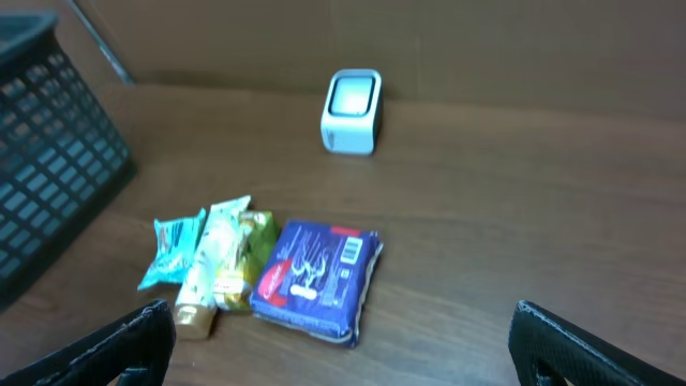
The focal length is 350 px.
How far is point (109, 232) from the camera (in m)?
0.589
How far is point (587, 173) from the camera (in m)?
0.483
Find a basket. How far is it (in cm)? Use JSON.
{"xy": [68, 167], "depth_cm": 54.5}
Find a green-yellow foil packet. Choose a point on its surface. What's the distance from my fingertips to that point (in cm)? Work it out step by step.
Where the fingertips would meet: at (339, 318), depth ≈ 9.5 cm
Green-yellow foil packet: at (241, 267), depth ≈ 43.7 cm
Ahead = object depth - fingertip depth = 43.7 - 9.5 = 34.2 cm
Right of the fingertips ≈ -12.3 cm
Down from the fingertips ≈ 6.1 cm
Straight-line distance = √(ahead² + right² + down²) = √(34.2² + (-12.3)² + 6.1²) = 36.9 cm
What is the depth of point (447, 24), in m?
0.539
